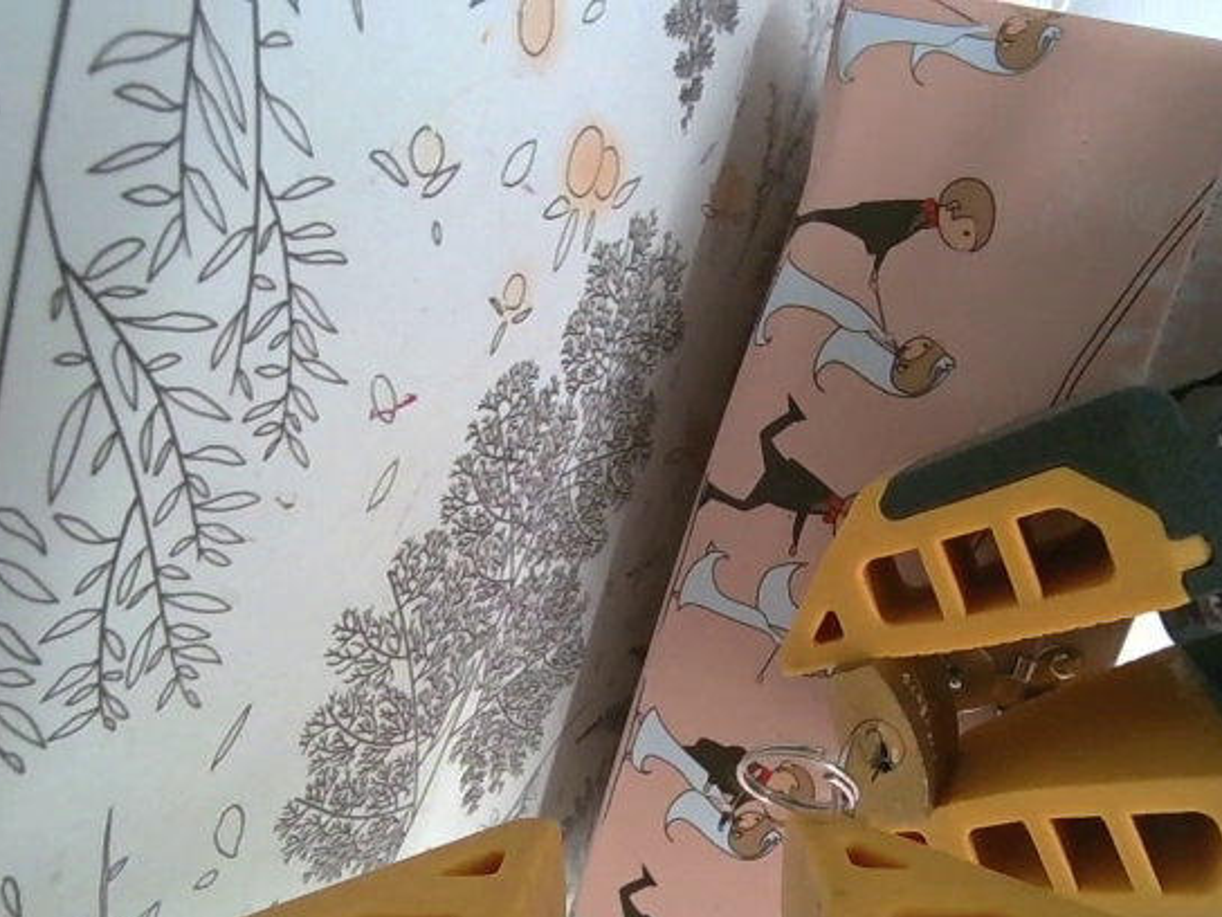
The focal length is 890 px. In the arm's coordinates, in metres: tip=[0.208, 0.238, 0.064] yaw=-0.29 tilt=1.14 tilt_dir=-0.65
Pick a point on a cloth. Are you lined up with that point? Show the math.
Cloth: at (286, 450)
Where the gripper would land if it went straight down: (267, 670)
Gap right in the picture ~ 0.014 m
Gap up in the picture ~ 0.026 m
Picture right, in the arm's axes = (cos(yaw), sin(yaw)) = (cos(-0.29), sin(-0.29)) = (0.958, -0.286)
Picture up, in the arm's axes = (-sin(yaw), cos(yaw)) = (0.286, 0.958)
Move = gap right * picture right + gap up * picture up = 0.014 * (0.958, -0.286) + 0.026 * (0.286, 0.958) = (0.021, 0.021) m
Target = tip + move = (0.208, 0.238) + (0.021, 0.021) = (0.229, 0.259) m
Distance to move = sqrt(0.021**2 + 0.021**2) = 0.030 m
Lined up (within 0.02 m)? 0.030 >= 0.02, so no
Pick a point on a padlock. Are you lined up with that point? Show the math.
Padlock: at (872, 745)
Where the gripper would land if it went straight down: (267, 670)
Gap right in the picture ~ 0.040 m
Gap up in the picture ~ -0.025 m
Picture right, in the arm's axes = (cos(yaw), sin(yaw)) = (cos(-0.29), sin(-0.29)) = (0.958, -0.286)
Picture up, in the arm's axes = (-sin(yaw), cos(yaw)) = (0.286, 0.958)
Move = gap right * picture right + gap up * picture up = 0.040 * (0.958, -0.286) + (-0.025) * (0.286, 0.958) = (0.031, -0.035) m
Target = tip + move = (0.208, 0.238) + (0.031, -0.035) = (0.239, 0.203) m
Distance to move = sqrt(0.031**2 + (-0.035)**2) = 0.047 m
Lined up (within 0.02 m)? 0.047 >= 0.02, so no
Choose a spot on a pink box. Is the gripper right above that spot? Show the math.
Pink box: at (935, 270)
Where the gripper would land if it went straight down: (267, 670)
Gap right in the picture ~ 0.117 m
Gap up in the picture ~ 0.011 m
Picture right, in the arm's axes = (cos(yaw), sin(yaw)) = (cos(-0.29), sin(-0.29)) = (0.958, -0.286)
Picture up, in the arm's axes = (-sin(yaw), cos(yaw)) = (0.286, 0.958)
Move = gap right * picture right + gap up * picture up = 0.117 * (0.958, -0.286) + 0.011 * (0.286, 0.958) = (0.115, -0.023) m
Target = tip + move = (0.208, 0.238) + (0.115, -0.023) = (0.323, 0.215) m
Distance to move = sqrt(0.115**2 + (-0.023)**2) = 0.117 m
Lined up (within 0.02 m)? 0.117 >= 0.02, so no
